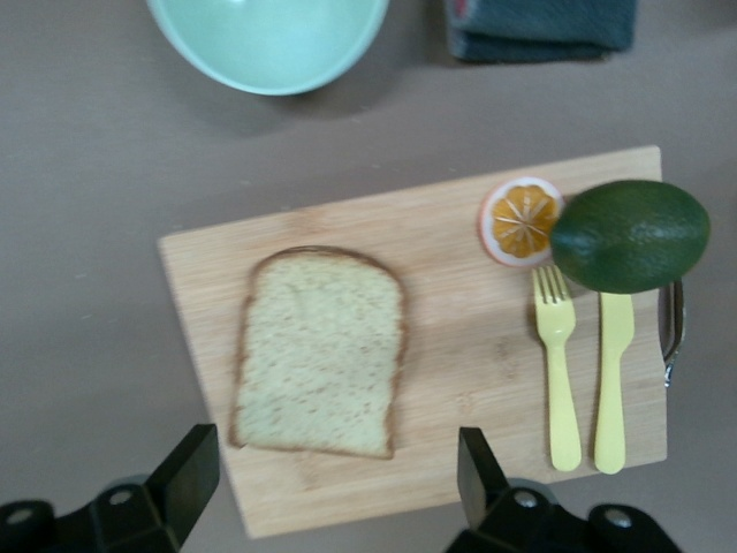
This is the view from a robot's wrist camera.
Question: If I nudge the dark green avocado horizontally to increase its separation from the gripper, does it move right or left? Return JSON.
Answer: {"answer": "right"}

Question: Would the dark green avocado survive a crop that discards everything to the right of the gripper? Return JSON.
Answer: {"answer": "no"}

